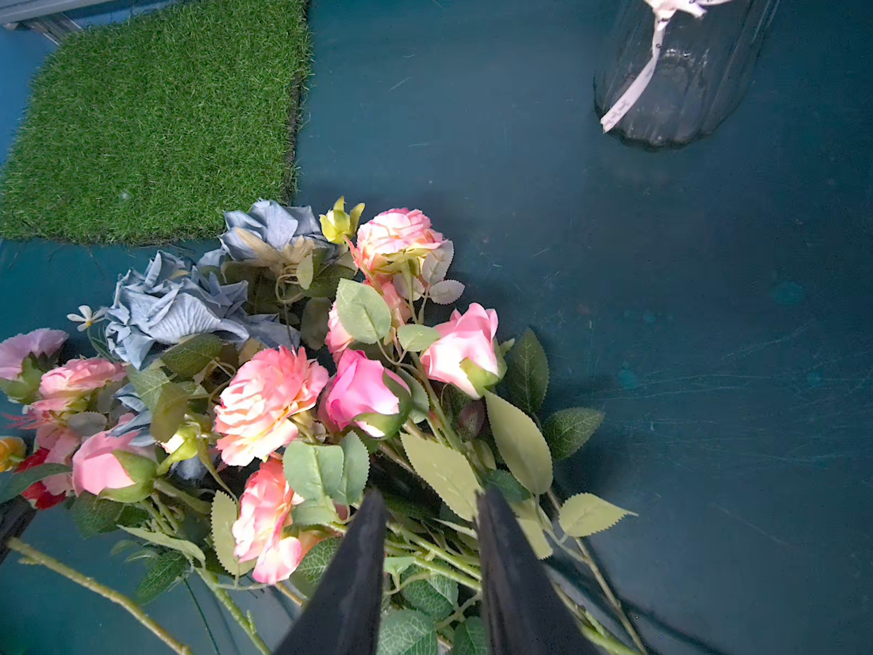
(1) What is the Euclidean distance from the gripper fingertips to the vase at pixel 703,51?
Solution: About 275 millimeters
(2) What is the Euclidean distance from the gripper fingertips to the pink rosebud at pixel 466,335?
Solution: About 168 millimeters
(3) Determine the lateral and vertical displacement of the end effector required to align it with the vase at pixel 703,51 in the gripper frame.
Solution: 156 millimeters to the right; 118 millimeters up
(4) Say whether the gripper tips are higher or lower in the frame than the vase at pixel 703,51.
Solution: Lower
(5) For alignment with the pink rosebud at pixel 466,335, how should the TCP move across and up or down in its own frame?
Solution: 23 millimeters to the right; 42 millimeters down
